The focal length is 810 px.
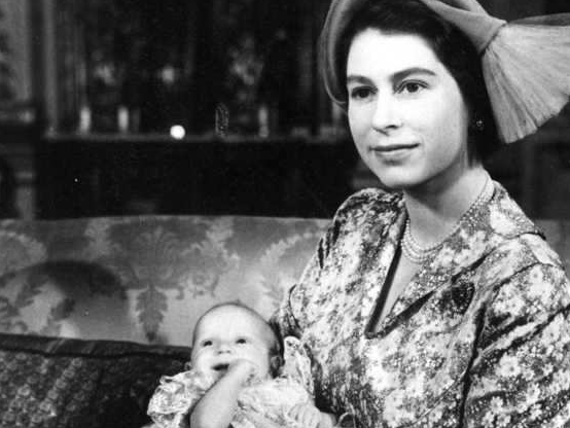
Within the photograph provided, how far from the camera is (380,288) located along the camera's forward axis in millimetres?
1423

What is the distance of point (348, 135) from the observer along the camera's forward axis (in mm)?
3685

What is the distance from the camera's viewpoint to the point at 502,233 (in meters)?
1.25

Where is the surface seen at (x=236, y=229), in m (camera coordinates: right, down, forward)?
(-0.13, 0.04, 2.08)

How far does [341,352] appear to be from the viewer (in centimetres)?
140

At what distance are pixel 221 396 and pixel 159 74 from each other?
3242 millimetres

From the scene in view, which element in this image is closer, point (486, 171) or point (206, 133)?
point (486, 171)

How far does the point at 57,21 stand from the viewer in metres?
4.59

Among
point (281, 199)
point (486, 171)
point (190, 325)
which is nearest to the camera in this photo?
point (486, 171)

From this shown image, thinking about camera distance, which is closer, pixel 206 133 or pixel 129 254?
pixel 129 254

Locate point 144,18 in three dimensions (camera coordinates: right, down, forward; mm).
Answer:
(-786, -1097, 4531)

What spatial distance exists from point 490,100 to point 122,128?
10.9 feet

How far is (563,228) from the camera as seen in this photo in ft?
6.14

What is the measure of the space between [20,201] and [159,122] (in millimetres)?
880

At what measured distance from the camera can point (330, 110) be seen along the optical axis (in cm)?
402

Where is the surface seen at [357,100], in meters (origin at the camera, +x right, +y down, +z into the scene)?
(0.12, -0.18, 1.32)

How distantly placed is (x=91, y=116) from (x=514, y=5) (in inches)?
96.7

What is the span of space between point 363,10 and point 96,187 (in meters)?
3.45

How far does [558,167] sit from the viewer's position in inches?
144

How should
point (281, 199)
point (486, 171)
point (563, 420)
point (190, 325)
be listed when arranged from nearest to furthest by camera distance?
point (563, 420) < point (486, 171) < point (190, 325) < point (281, 199)

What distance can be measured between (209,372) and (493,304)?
0.56 metres

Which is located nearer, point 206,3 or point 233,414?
point 233,414

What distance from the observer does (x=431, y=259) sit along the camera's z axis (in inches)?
53.2
